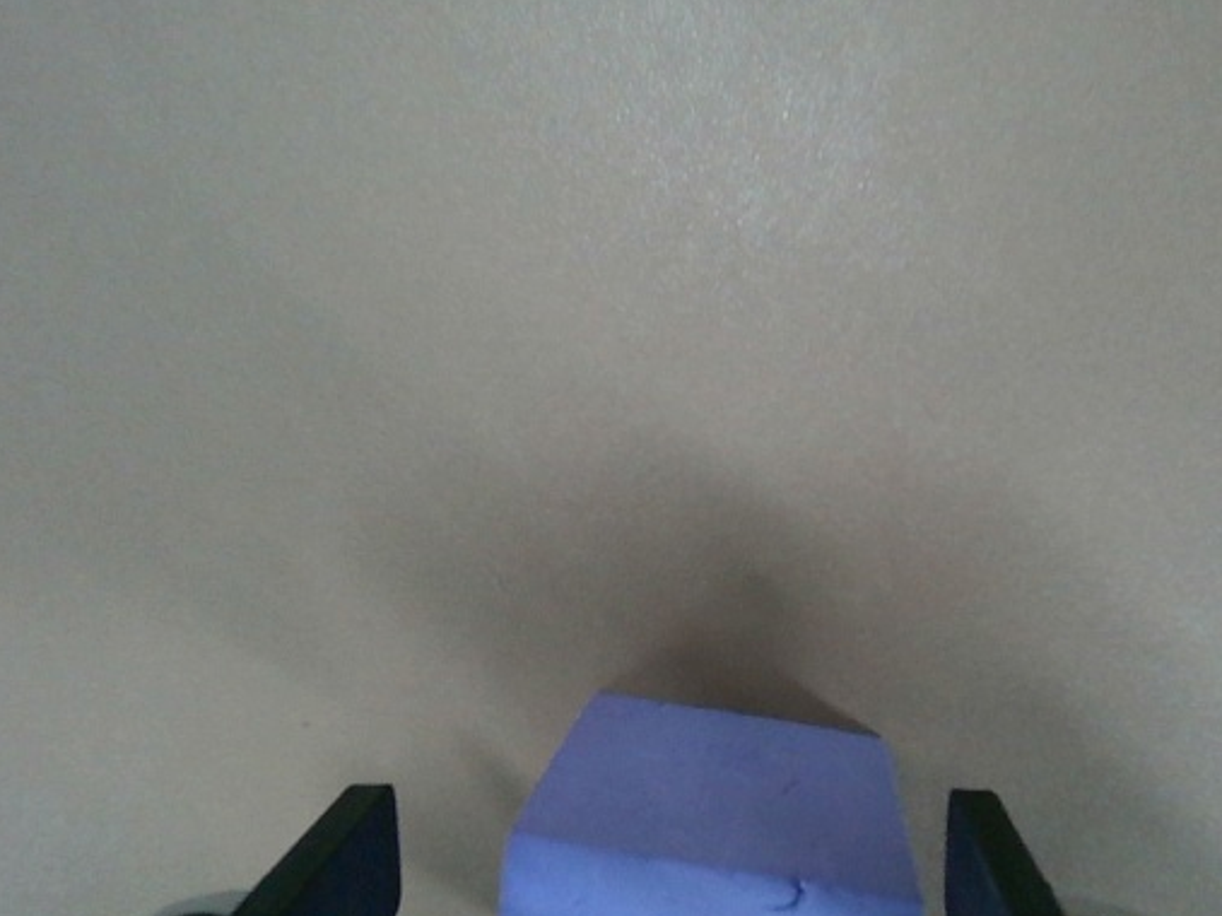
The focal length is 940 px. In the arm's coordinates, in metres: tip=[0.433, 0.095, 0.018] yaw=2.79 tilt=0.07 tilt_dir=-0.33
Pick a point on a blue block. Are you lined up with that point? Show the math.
Blue block: at (709, 902)
Going straight down, the gripper lands at: (672, 850)
Gap right in the picture ≈ 0.010 m
Gap up in the picture ≈ 0.008 m, ignoring height (the point only appears below the landing spot because of the viewpoint)
Picture right, in the arm's axes = (cos(yaw), sin(yaw)) = (cos(2.79), sin(2.79)) = (-0.939, 0.344)
Picture up, in the arm's axes = (-sin(yaw), cos(yaw)) = (-0.344, -0.939)
Move = gap right × picture right + gap up × picture up = 0.010 × (-0.939, 0.344) + 0.008 × (-0.344, -0.939) = (-0.012, -0.004) m
New position = tip + move = (0.433, 0.095) + (-0.012, -0.004) = (0.421, 0.091) m
Distance to move = √((-0.012)² + (-0.004)²) = 0.013 m
Lined up (within 0.02 m)? 0.013 < 0.02, so yes
